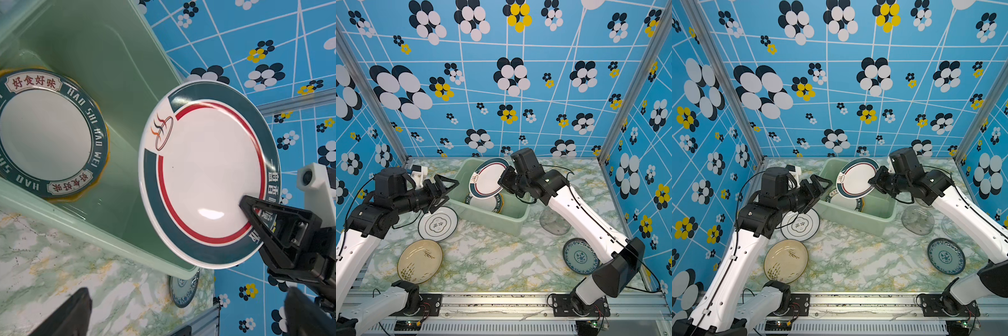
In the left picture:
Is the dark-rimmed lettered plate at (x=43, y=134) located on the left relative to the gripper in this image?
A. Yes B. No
A
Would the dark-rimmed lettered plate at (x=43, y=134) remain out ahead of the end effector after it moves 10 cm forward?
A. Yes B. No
A
